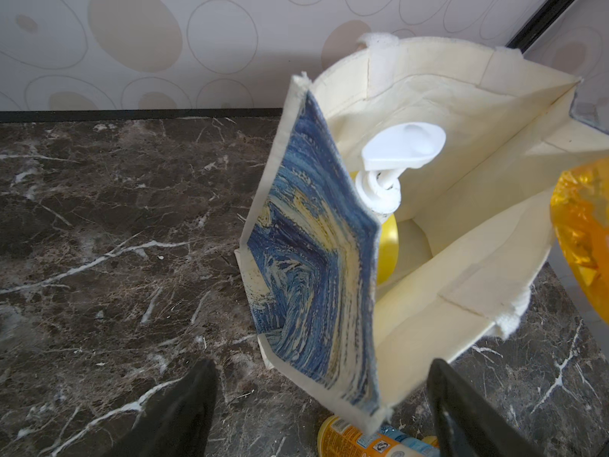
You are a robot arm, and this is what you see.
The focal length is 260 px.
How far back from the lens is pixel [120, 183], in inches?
15 in

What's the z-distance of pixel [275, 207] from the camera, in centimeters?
20 cm

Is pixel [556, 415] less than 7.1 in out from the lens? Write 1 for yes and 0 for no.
0

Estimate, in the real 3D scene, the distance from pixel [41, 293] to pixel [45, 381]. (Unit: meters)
0.09 m

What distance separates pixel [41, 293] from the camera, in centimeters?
30 cm

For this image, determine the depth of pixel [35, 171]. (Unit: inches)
14 in

